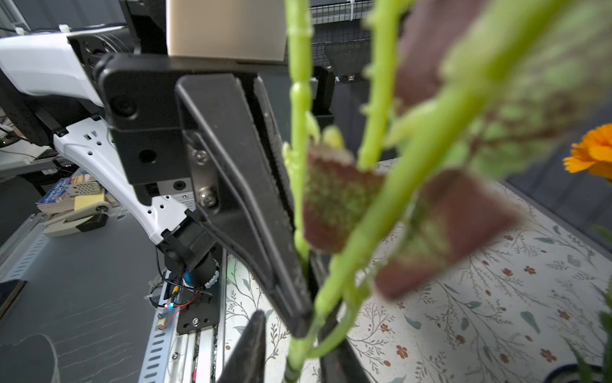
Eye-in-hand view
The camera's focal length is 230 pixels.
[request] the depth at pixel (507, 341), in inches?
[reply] Looks like 14.4 inches.
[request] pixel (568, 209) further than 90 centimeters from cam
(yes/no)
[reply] no
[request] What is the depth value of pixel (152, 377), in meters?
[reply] Roughly 0.346 meters from the viewpoint.
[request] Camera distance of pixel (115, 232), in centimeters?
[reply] I'd say 57.6 centimeters.
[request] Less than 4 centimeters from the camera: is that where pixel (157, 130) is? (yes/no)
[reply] no
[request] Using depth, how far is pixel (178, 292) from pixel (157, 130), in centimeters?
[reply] That's roughly 43.5 centimeters.
